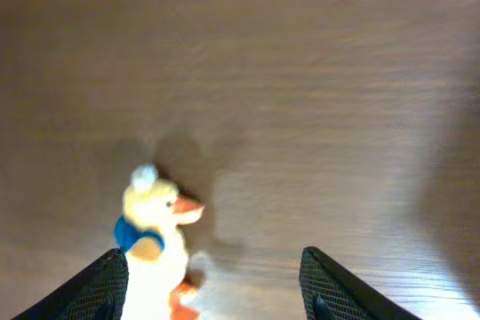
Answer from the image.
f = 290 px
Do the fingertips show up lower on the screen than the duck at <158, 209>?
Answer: yes
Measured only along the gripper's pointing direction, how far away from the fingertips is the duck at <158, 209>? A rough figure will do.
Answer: approximately 5 inches
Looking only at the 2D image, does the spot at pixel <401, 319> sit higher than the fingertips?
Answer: no
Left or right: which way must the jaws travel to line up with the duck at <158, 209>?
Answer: left
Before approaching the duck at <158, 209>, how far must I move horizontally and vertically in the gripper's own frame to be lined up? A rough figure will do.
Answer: left by 2 inches, then down by 3 inches
